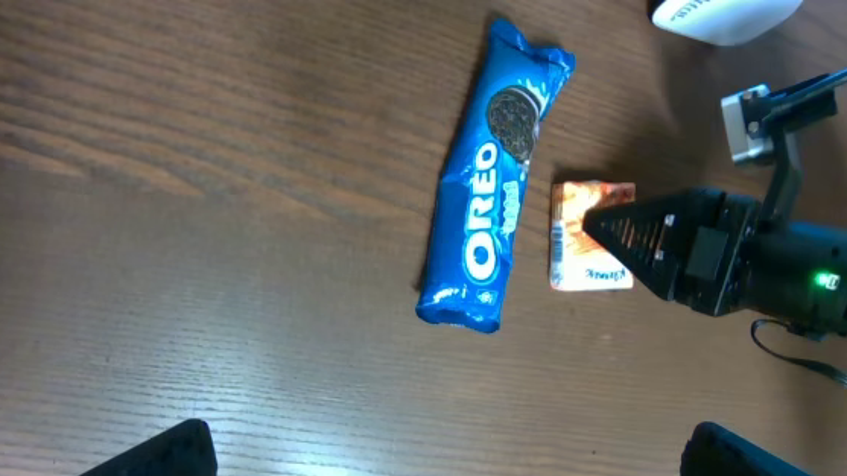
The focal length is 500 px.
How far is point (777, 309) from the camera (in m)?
0.263
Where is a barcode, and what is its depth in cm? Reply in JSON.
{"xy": [555, 225], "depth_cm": 34.3}
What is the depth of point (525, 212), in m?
0.350
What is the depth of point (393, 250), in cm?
32.6
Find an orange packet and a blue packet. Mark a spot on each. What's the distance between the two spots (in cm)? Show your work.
Orange packet: at (586, 268), depth ≈ 33.8 cm
Blue packet: at (528, 70), depth ≈ 31.1 cm
Difference in the image plane ≈ 13.2 cm
Depth difference = 33.8 − 31.1 = 2.7 cm
Straight-line distance = √(difference in the image plane² + depth difference²) = √(13.2² + 2.7²) = 13.5 cm
